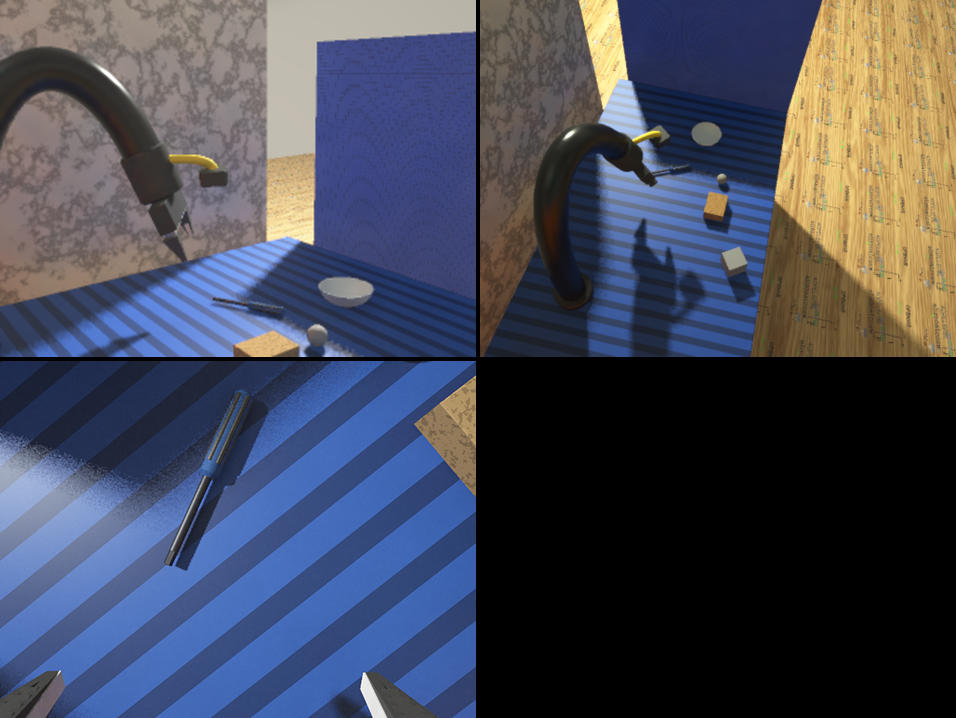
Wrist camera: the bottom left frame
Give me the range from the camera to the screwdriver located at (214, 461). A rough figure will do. 20 cm
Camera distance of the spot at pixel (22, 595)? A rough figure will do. 22 cm
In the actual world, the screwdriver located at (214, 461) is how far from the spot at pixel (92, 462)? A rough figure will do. 9 cm
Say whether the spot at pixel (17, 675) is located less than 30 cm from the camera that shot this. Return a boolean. true
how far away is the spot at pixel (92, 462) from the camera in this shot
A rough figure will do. 22 cm
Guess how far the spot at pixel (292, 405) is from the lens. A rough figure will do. 21 cm
